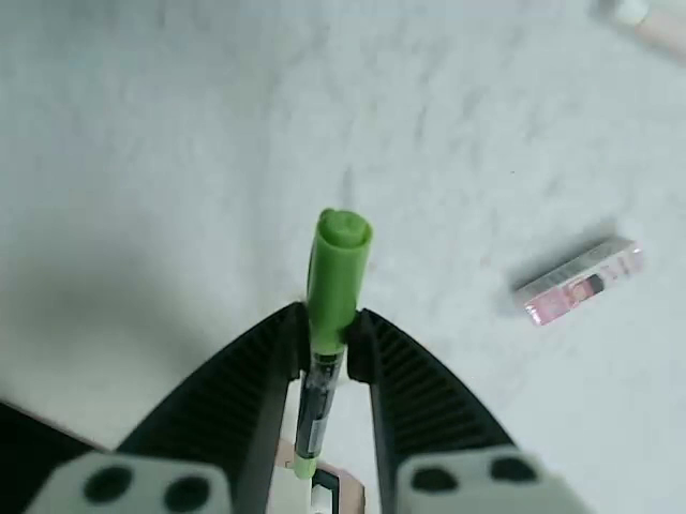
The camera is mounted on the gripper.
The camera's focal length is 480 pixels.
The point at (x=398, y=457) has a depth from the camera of 83 millimetres.
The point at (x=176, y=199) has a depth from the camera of 225 millimetres.
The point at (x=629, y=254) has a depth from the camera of 227 millimetres.
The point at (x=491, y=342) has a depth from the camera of 249 millimetres.
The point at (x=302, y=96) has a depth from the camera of 216 millimetres.
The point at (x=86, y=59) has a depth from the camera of 208 millimetres.
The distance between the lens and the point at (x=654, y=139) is 226 millimetres.
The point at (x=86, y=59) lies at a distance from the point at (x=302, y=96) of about 93 millimetres.
